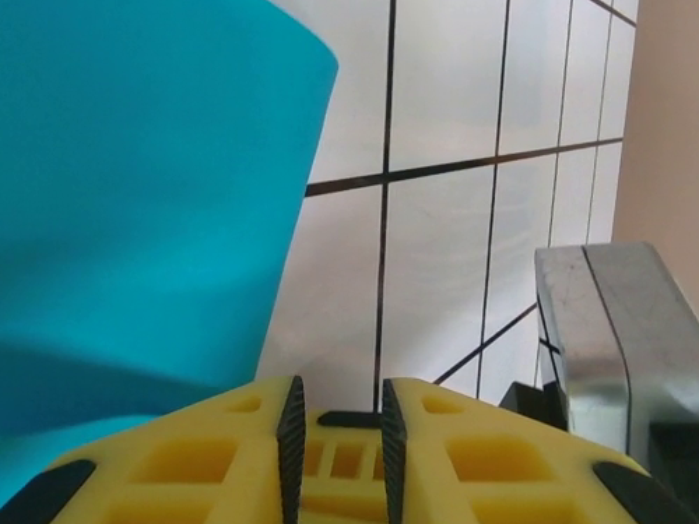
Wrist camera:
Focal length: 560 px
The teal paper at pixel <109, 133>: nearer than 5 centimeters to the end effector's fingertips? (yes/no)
no
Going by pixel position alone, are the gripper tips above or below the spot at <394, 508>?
above
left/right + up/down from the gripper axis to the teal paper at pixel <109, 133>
4.8 centimeters to the left and 3.5 centimeters up
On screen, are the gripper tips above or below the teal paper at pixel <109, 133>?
below
